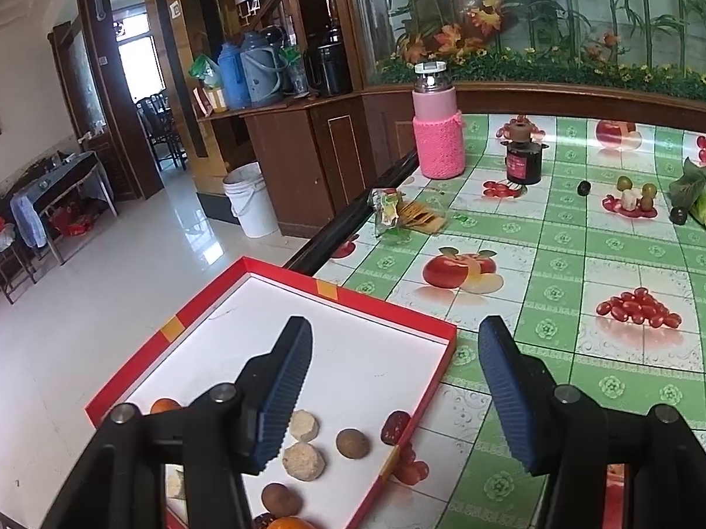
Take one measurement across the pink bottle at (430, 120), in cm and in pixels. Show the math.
Real size ≈ 7.4 cm
Endpoints: (413, 123), (461, 117)
Apparent size = √((461 − 413)² + (123 − 117)²) = 48 px
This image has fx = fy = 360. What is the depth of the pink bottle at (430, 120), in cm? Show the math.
Depth = focal length × real size / apparent size = 360 × 7.4 / 48 = 55.5 cm
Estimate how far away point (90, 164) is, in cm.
251.2
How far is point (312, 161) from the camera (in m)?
1.591
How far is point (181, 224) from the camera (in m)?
2.368
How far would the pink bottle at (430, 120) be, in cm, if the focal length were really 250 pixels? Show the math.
Depth = focal length × real size / apparent size = 250 × 7.4 / 48 = 38.5 cm
